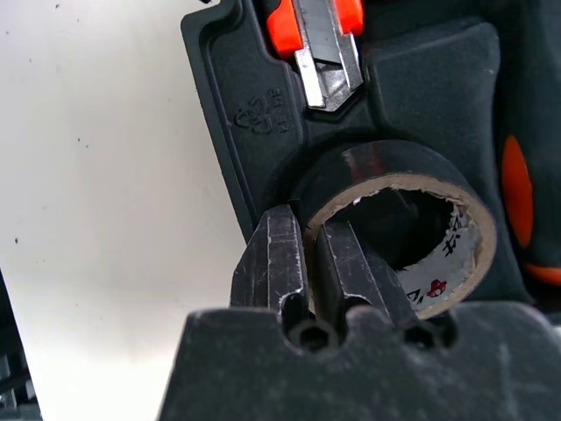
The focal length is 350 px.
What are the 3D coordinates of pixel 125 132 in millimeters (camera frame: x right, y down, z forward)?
(-74, -37, 169)

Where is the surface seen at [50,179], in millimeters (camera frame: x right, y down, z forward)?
(-117, -15, 176)

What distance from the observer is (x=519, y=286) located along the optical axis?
10.8 centimetres

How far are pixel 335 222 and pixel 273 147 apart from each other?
1.23 inches

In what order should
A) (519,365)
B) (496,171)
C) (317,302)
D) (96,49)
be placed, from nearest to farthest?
(519,365) < (317,302) < (496,171) < (96,49)

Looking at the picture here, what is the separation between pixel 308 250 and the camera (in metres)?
0.087

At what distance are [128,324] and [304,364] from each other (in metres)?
0.159

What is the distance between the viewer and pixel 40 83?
173 millimetres

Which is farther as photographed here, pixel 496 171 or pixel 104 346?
pixel 104 346

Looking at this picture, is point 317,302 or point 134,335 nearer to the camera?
point 317,302

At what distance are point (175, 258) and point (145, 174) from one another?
4.4 centimetres

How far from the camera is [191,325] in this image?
5.3 centimetres

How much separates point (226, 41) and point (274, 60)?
0.016 meters

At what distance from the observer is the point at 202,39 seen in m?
0.100

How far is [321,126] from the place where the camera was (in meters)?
0.102

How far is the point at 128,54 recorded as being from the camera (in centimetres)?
16.5

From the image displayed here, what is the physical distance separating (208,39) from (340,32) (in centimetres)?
3.8

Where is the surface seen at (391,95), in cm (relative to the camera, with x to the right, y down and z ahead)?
(3.2, -3.2, 9.7)

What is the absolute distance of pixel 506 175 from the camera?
10.2cm

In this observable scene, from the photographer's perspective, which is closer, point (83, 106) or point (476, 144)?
point (476, 144)

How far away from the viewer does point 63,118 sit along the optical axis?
0.173 meters

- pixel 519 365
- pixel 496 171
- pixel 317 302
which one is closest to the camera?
pixel 519 365
